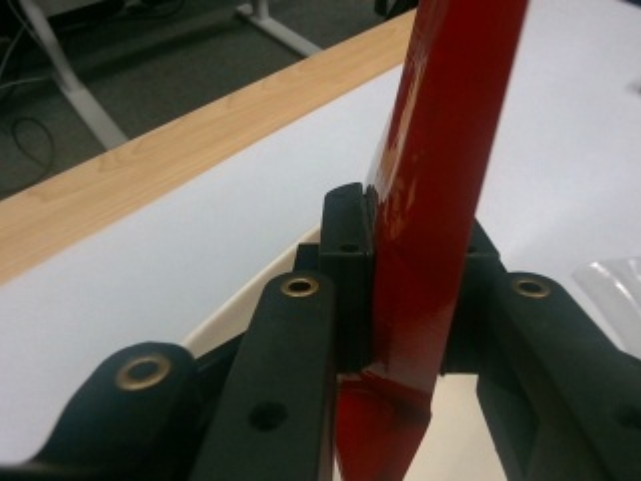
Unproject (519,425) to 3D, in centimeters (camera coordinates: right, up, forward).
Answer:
(3.1, -2.9, 6.5)

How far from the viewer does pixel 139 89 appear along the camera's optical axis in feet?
5.088

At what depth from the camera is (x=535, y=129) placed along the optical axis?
0.352 meters

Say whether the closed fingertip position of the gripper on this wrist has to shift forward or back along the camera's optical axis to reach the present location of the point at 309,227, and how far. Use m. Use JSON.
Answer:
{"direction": "forward", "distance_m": 0.187}

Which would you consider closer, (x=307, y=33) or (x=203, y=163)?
(x=203, y=163)

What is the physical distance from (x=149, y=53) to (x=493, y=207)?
5.686 feet

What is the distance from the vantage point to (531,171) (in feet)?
1.052

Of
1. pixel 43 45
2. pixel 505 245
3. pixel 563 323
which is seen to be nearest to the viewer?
pixel 563 323

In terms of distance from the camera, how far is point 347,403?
8.9 centimetres

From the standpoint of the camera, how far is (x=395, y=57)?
17.86 inches

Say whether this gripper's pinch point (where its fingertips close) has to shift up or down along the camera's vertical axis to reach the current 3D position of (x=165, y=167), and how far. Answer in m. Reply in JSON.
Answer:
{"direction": "up", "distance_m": 0.054}

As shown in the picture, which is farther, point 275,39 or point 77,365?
point 275,39

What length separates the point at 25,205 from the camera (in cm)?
34.2

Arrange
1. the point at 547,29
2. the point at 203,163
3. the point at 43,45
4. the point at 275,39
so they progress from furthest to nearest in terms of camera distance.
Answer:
1. the point at 275,39
2. the point at 43,45
3. the point at 547,29
4. the point at 203,163

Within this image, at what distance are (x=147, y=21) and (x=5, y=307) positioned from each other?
1915mm

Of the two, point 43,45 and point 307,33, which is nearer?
point 43,45

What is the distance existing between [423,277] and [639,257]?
276 millimetres

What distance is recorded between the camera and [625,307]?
0.809ft

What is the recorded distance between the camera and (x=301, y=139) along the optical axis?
0.350 metres

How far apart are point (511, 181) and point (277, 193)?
175 millimetres

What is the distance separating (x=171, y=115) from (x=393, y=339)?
152.0 centimetres

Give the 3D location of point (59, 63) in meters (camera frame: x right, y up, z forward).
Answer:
(-0.812, 0.555, 1.431)

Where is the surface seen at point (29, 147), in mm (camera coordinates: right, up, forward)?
(-866, 279, 1378)

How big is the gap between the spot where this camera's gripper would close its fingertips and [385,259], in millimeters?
33

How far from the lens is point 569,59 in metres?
0.419

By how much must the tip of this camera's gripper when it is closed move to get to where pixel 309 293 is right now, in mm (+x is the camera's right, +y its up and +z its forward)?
(-17, -14, -31)

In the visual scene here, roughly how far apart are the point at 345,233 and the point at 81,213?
11.95 inches
